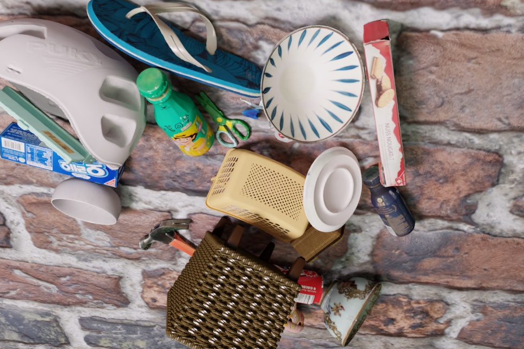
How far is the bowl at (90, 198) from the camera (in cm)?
100.8
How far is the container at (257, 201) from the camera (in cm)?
93.6
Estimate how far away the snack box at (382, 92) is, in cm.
81.2
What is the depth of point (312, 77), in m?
0.748
